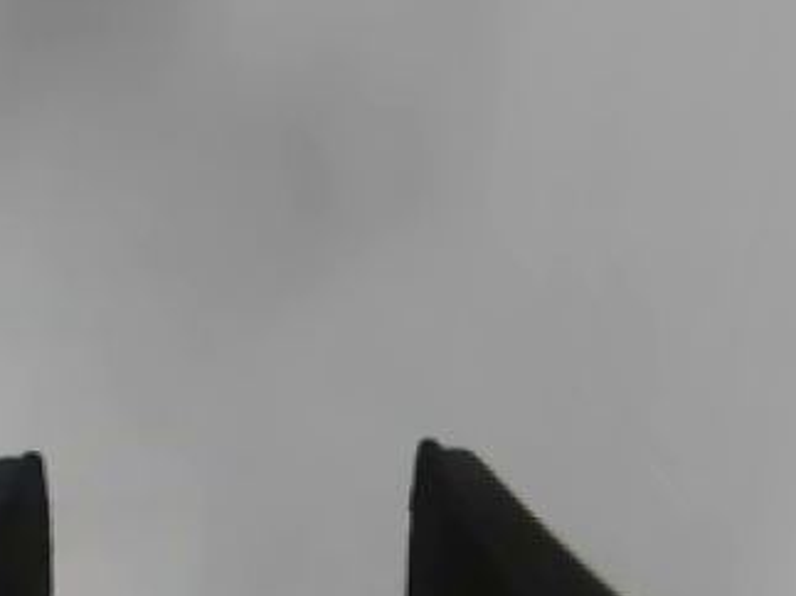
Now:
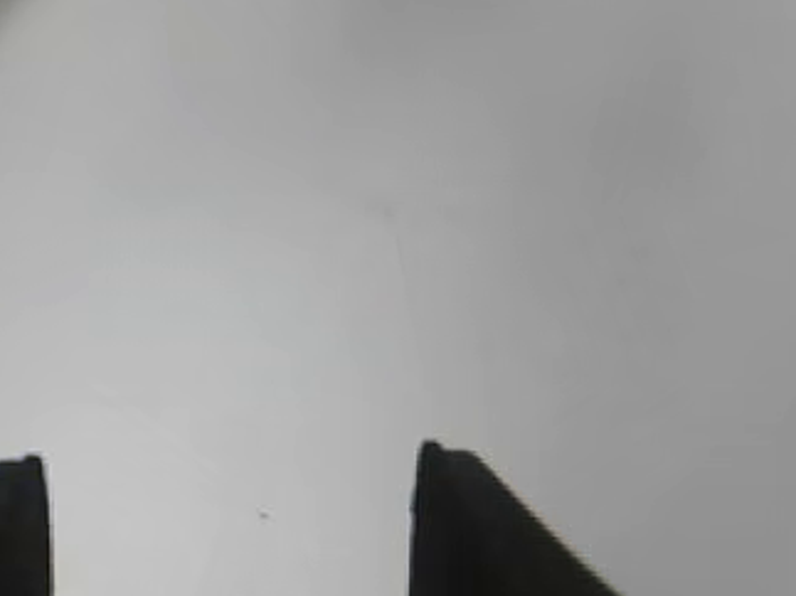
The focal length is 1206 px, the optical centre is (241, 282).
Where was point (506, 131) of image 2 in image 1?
[195, 381]
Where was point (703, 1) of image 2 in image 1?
[389, 178]
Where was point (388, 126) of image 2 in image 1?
[45, 409]
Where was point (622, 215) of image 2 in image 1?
[353, 449]
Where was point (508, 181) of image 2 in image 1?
[211, 440]
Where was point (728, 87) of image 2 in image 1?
[439, 272]
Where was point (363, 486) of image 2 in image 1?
out of view
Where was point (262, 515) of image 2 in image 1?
out of view
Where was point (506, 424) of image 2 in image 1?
out of view
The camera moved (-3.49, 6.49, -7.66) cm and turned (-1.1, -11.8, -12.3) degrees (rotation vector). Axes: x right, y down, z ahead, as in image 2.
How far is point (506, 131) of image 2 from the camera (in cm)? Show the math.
Same point in image 1: (195, 381)
Lens distortion: small
Corrected for the turn = (195, 381) rotated by (1.1, 11.8, 12.3) degrees = (425, 373)
Parallax in y = 373 - 131 = 242 px
Pixels from centre = 373 - 282 = 91 px
Depth = (focal length · move down - pixels from centre · move ahead) / parallax = (1206 · 6.49 - 91 · (-7.66)) / 242 = (7826.94 - (-697.06)) / 242 = 8524 / 242 = 35.2 cm
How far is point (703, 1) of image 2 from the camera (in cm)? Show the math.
Same point in image 1: (389, 178)
Lens distortion: small
Corrected for the turn = (389, 178) rotated by (1.1, 11.8, 12.3) degrees = (673, 212)
Parallax in y = 212 - 1 = 211 px
Pixels from centre = 212 - 282 = -70 px
Depth = (focal length · move down - pixels from centre · move ahead) / parallax = (1206 · 6.49 - (-70) · (-7.66)) / 211 = (7826.94 - 536.2) / 211 = 7290.74 / 211 = 34.6 cm
